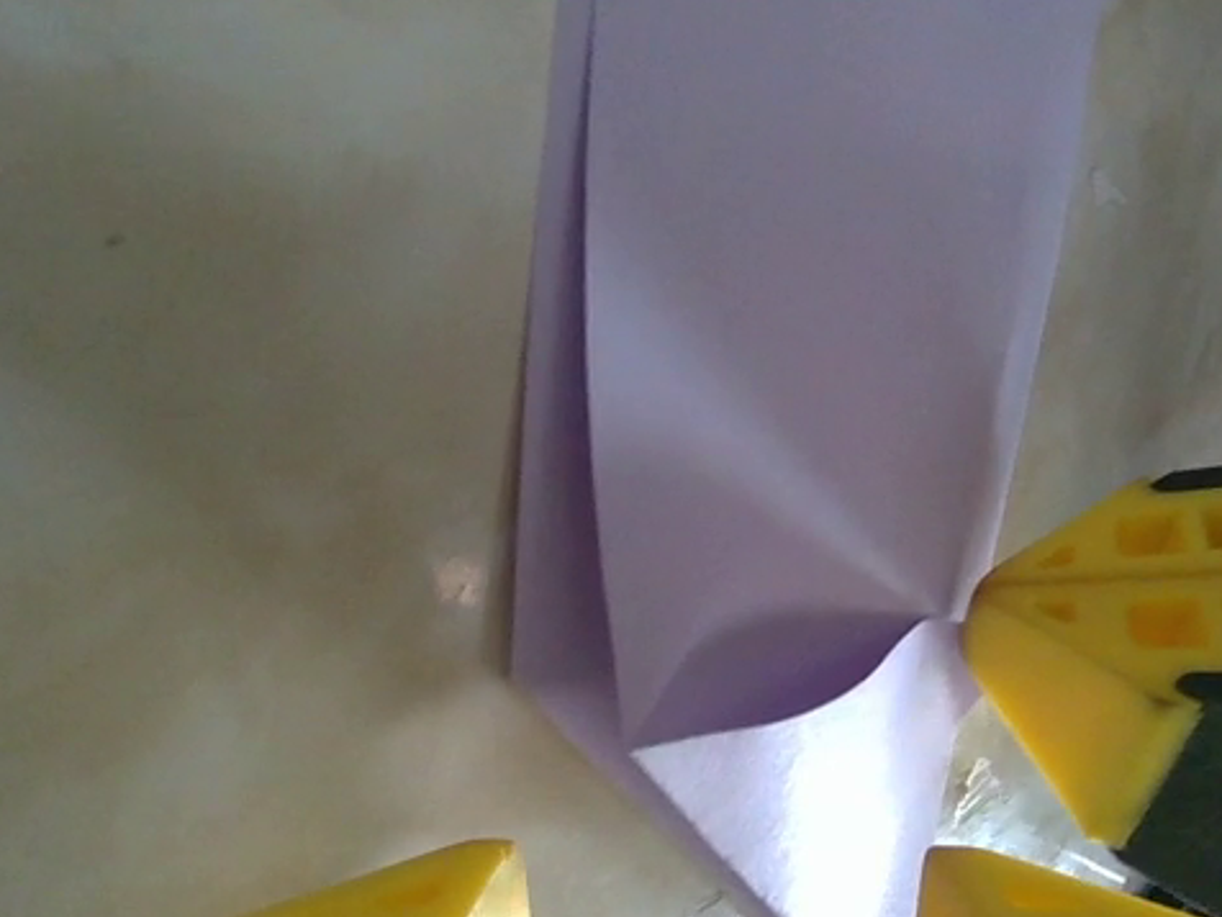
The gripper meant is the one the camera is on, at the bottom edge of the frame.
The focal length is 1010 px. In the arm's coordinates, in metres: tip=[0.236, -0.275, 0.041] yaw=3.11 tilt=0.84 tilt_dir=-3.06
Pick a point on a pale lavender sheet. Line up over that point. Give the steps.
Pale lavender sheet: pixel (809, 157)
Going straight down, the gripper lands at: (532, 773)
Error right in the picture: about 0.043 m
Error up in the picture: about 0.063 m
Picture right, in the arm's axes = (cos(yaw), sin(yaw)) = (cos(3.11), sin(3.11)) = (-1.000, 0.032)
Picture up, in the arm's axes = (-sin(yaw), cos(yaw)) = (-0.032, -1.000)
Move = error right * picture right + error up * picture up = 0.043 * (-1.000, 0.032) + 0.063 * (-0.032, -1.000) = (-0.045, -0.062) m
Target = tip + move = (0.236, -0.275) + (-0.045, -0.062) = (0.191, -0.337) m
Distance to move = sqrt((-0.045)^2 + (-0.062)^2) = 0.077 m
Lined up before the move (within 0.02 m)? 0.077 >= 0.02, so no
